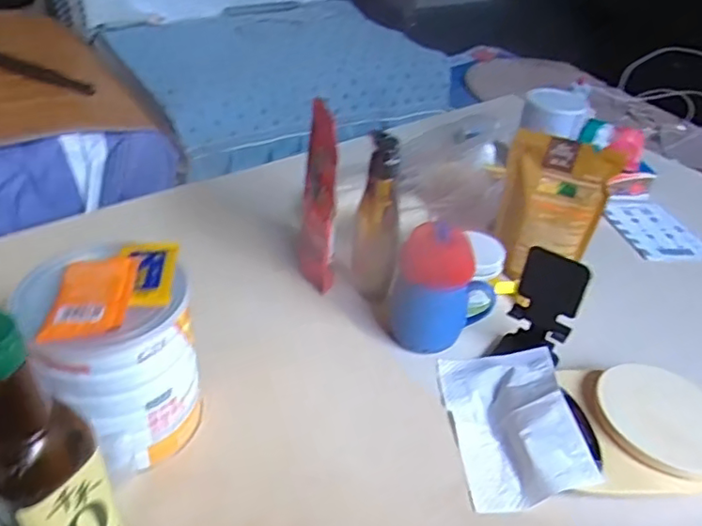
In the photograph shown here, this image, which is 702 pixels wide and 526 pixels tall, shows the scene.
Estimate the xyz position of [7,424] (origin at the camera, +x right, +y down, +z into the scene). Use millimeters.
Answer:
(-189, 89, 320)

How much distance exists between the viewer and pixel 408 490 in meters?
0.49

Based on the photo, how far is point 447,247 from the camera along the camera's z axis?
594 millimetres

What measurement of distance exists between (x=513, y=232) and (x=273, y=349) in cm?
34.3

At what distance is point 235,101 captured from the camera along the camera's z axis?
1.40 metres

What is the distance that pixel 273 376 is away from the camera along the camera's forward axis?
565mm

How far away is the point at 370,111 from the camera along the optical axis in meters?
1.61

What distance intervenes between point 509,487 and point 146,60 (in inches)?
54.78

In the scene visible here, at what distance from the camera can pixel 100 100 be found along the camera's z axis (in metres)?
1.27

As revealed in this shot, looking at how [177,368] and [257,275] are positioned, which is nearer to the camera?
[177,368]

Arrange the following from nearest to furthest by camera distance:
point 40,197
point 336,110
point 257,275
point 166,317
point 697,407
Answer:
point 166,317 → point 697,407 → point 257,275 → point 40,197 → point 336,110

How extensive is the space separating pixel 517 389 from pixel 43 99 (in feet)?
3.83

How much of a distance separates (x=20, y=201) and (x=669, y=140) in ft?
5.39

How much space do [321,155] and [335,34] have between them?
120.1 cm

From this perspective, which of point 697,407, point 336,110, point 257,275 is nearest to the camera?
point 697,407

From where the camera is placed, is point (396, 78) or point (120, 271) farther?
point (396, 78)

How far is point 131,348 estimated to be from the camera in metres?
0.43

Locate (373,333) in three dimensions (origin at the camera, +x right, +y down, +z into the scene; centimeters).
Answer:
(2.6, 8.1, 66.6)

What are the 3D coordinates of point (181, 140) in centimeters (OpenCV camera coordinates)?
(-38.5, -27.9, 132.6)

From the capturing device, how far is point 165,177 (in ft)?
4.34

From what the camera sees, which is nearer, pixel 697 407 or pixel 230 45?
pixel 697 407

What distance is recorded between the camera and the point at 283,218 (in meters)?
0.83

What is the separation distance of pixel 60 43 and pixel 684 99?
1.79 m
